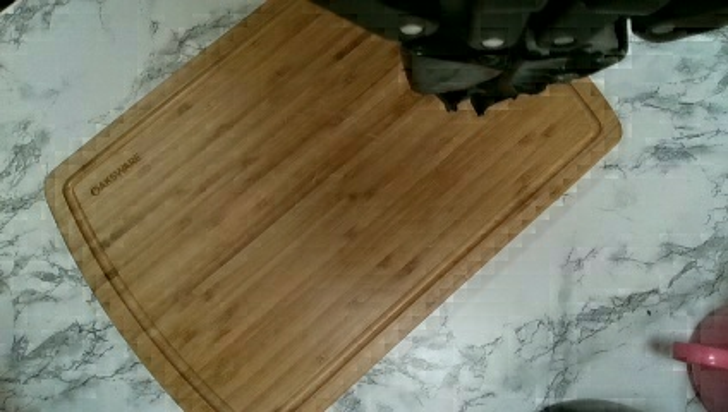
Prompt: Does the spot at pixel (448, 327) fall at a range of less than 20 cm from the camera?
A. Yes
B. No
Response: B. No

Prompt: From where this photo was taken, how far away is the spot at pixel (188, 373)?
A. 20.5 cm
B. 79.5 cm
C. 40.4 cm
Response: C. 40.4 cm

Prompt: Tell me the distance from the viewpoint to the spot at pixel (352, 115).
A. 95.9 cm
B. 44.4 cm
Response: B. 44.4 cm

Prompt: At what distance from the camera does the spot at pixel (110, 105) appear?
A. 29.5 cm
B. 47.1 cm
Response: B. 47.1 cm

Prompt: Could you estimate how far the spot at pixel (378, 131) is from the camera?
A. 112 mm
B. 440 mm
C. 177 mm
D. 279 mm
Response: B. 440 mm

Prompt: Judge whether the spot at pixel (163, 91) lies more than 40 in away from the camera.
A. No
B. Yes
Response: A. No

